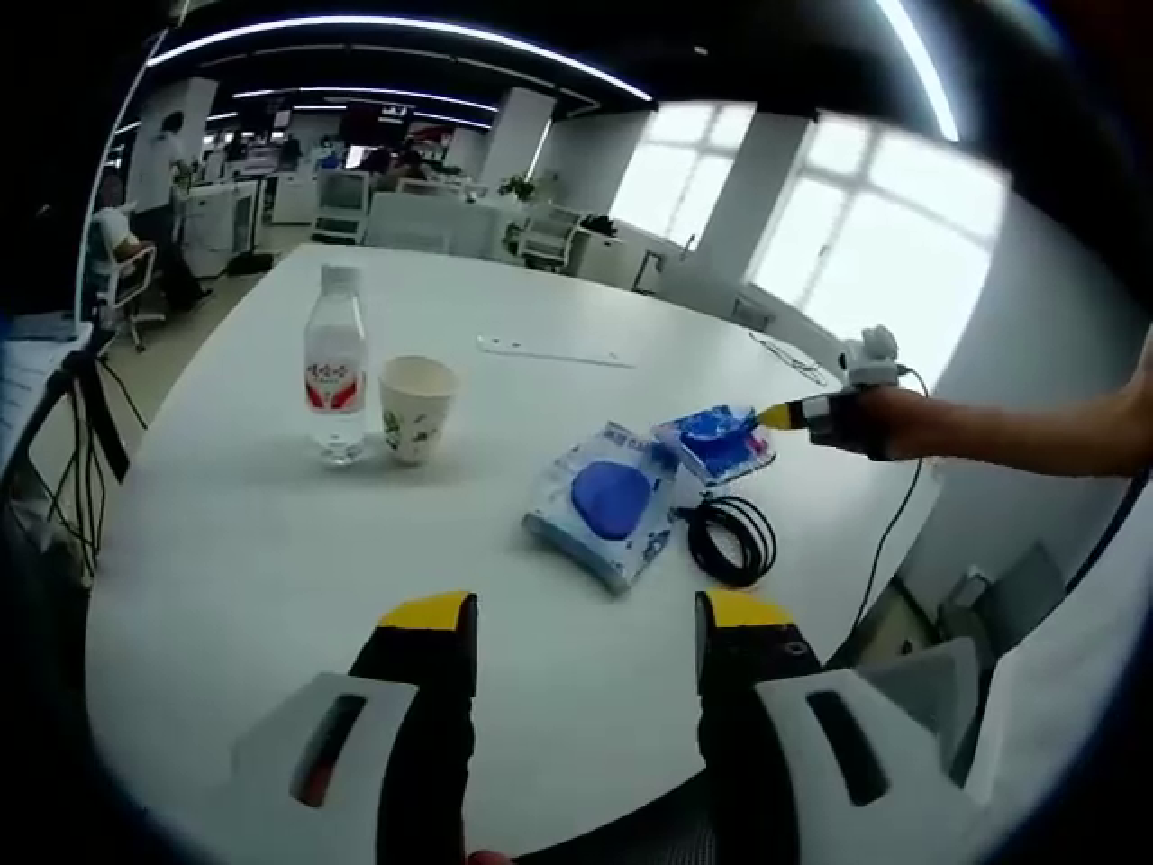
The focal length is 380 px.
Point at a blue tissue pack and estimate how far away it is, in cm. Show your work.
Position in the image: (602, 500)
Edge pixels: (557, 460), (668, 540)
Size in the image = √((668 - 557)² + (540 - 460)²) = 137 px
True size ≈ 13.5 cm
Depth = focal length × true size / size in the image = 380 × 13.5 / 137 = 37.4 cm
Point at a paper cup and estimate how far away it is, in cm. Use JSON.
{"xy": [415, 413], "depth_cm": 28.9}
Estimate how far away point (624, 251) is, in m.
3.295
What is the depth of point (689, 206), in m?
3.211
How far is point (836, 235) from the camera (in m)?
2.028
